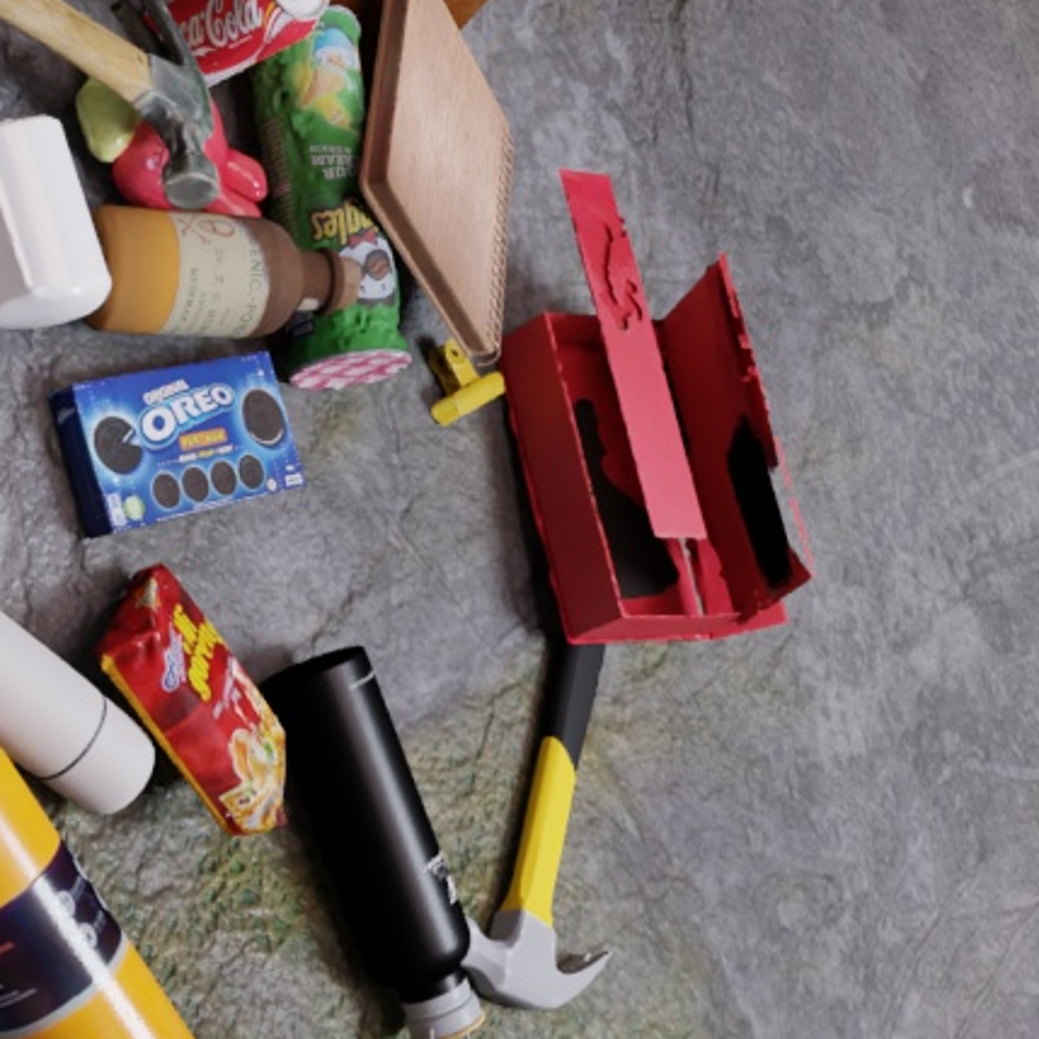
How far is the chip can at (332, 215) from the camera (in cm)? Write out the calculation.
Opposite edges: (329, 6), (368, 384)
Actual size across the view ~ 22.5 cm
Size in the image = sqrt((368 - 329)**2 + (384 - 6)**2) = 380 px
Focal length ~ 2220 px
Depth = focal length * actual size / size in the image = 2220 * 22.5 / 380 = 131.4 cm
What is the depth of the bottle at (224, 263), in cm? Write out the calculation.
Opposite edges: (107, 267), (360, 279)
Actual size across the view ~ 13.9 cm
Size in the image = sqrt((360 - 107)**2 + (279 - 267)**2) = 253 px
Depth = focal length * actual size / size in the image = 2220 * 13.9 / 253 = 122.0 cm
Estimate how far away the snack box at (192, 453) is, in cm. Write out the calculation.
Opposite edges: (66, 465), (285, 411)
Actual size across the view ~ 12.3 cm
Size in the image = sqrt((285 - 66)**2 + (465 - 411)**2) = 226 px
Depth = focal length * actual size / size in the image = 2220 * 12.3 / 226 = 120.8 cm
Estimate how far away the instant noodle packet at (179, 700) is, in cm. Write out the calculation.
Opposite edges: (117, 602), (282, 816)
Actual size across the view ~ 13.9 cm
Size in the image = sqrt((282 - 117)**2 + (816 - 602)**2) = 270 px
Depth = focal length * actual size / size in the image = 2220 * 13.9 / 270 = 114.3 cm
